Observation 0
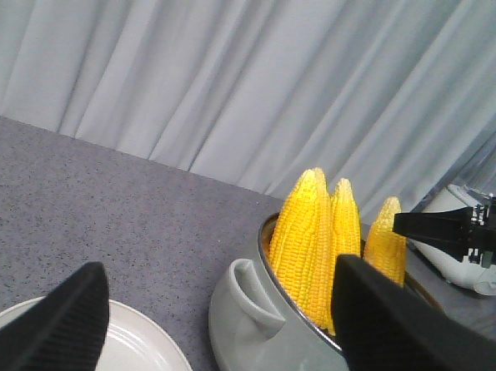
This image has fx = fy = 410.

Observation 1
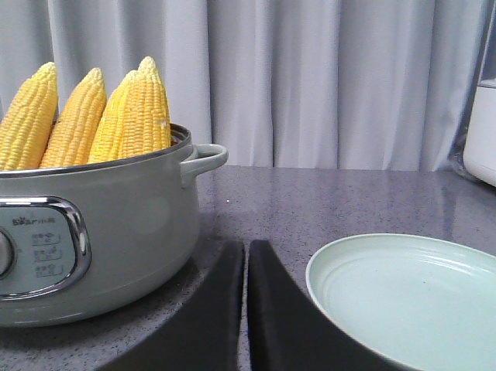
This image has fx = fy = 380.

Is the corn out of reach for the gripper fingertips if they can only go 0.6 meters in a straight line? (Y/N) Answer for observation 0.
N.
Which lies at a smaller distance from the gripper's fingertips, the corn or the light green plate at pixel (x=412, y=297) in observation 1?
The light green plate.
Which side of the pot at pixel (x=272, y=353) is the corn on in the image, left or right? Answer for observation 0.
Right.
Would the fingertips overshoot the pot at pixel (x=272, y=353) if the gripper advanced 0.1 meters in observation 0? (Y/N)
N.
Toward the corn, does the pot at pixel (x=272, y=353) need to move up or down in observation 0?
Up.
